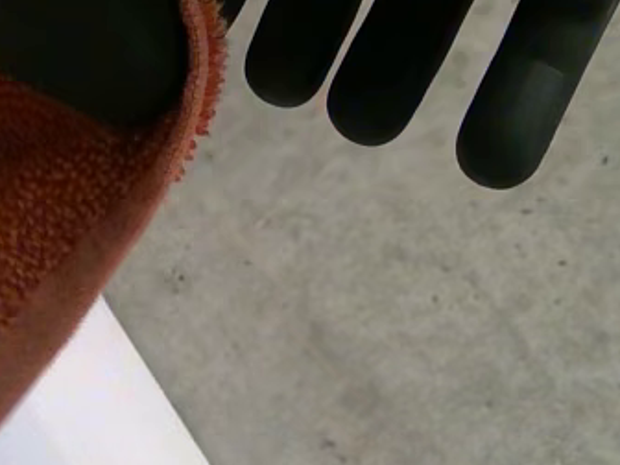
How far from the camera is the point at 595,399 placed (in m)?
0.625

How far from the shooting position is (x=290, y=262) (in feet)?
2.197

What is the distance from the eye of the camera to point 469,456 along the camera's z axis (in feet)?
2.137

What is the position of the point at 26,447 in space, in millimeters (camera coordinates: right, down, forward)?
(-193, 145, 499)

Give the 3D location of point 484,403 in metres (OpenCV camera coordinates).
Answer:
(0.148, 0.144, 0.644)

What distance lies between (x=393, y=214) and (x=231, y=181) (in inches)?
6.00

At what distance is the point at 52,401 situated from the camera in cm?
55.1

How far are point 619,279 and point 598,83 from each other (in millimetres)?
162

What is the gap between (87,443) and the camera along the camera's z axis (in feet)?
1.837

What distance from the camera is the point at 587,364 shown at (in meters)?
0.624

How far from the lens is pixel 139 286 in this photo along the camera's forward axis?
2.308 feet

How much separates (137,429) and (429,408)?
0.252m

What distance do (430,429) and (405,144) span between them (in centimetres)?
24.9

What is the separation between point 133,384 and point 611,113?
475 millimetres

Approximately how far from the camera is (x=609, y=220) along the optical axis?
0.610 meters

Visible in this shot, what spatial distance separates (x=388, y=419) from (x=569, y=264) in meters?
0.206

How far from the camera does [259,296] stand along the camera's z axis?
0.679m

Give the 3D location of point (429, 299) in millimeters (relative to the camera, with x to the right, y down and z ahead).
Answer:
(103, 57, 646)
